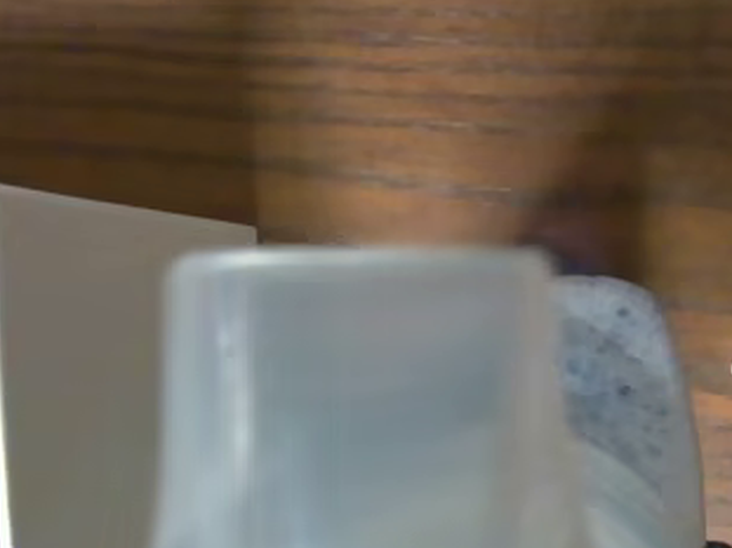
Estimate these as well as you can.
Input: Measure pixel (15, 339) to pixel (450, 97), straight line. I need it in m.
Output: 0.116 meters
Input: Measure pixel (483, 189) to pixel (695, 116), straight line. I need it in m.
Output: 0.054 meters
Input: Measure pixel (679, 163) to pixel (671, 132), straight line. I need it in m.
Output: 0.008 meters
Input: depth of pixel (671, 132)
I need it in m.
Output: 0.178 meters
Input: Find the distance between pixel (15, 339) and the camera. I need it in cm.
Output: 11.9 centimeters
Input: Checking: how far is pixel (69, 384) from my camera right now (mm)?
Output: 128 millimeters
